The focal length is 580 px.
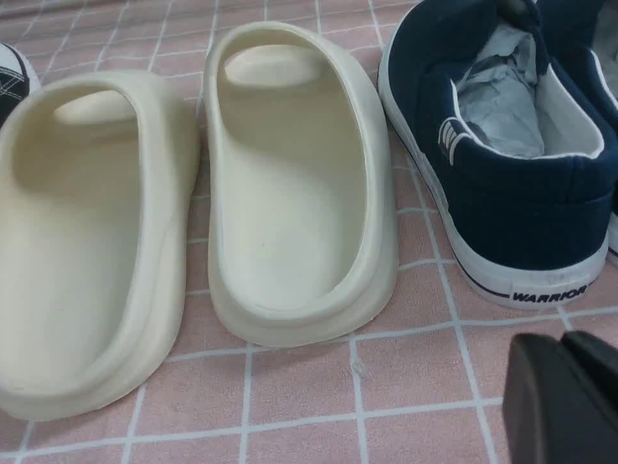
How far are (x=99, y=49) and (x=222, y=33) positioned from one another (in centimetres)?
11.4

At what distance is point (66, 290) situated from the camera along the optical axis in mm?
307

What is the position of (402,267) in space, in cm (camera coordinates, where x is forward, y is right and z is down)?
(30.4, 4.9, 1.8)

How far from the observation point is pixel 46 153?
0.353 m

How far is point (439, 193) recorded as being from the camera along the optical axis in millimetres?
300

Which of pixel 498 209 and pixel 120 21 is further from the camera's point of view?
pixel 120 21

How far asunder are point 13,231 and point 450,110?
0.233m

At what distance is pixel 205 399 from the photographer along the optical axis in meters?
0.265

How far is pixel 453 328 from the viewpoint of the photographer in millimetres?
273

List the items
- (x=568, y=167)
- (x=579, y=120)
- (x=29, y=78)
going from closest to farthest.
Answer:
(x=568, y=167), (x=579, y=120), (x=29, y=78)

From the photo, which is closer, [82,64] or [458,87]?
[458,87]

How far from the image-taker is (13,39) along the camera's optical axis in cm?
58.7

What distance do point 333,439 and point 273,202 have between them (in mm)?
138

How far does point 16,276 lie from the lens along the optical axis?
0.986 ft

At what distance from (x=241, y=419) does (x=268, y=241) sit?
9.4 centimetres

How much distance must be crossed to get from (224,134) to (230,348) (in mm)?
126

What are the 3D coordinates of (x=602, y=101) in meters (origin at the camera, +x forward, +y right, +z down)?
(0.277, 0.140, -0.062)

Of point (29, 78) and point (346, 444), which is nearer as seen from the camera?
point (346, 444)

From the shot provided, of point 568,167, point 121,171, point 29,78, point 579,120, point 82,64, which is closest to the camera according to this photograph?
point 568,167

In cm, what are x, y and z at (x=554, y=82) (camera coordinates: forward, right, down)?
(29.7, 12.5, -7.6)

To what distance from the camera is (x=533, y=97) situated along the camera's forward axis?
0.327 meters

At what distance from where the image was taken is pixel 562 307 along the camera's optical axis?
274mm

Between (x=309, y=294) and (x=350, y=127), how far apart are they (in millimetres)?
102
